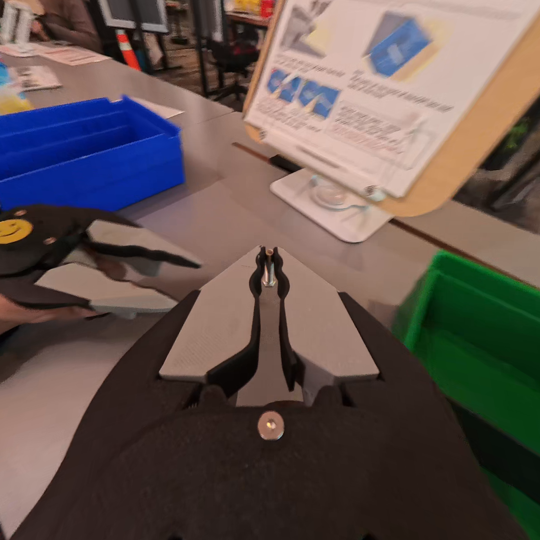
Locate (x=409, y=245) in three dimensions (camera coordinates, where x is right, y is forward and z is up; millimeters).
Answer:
(247, 402, 43)

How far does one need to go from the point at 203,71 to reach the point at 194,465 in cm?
124.6

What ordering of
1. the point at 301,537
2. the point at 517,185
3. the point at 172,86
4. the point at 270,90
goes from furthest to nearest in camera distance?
1. the point at 517,185
2. the point at 172,86
3. the point at 270,90
4. the point at 301,537

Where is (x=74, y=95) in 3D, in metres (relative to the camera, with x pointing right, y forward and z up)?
(-0.616, 0.714, 0.550)

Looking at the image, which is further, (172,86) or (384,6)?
(172,86)

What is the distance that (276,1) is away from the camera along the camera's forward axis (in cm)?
210.3

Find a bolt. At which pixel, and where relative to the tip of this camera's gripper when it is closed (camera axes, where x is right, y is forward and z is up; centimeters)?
(268,270), offset (0.0, -1.9, -1.5)

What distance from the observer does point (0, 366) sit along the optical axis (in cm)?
24.3

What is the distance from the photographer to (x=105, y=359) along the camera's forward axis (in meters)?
0.255

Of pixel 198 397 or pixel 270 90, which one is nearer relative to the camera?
pixel 198 397

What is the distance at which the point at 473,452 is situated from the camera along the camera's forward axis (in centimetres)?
21.0

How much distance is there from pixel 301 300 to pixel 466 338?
1.064ft

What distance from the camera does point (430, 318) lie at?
30.7 centimetres

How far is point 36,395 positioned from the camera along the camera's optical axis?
0.230 metres

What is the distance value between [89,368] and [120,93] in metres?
0.913

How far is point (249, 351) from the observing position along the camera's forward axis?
0.232 ft

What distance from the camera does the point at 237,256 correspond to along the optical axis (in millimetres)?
361
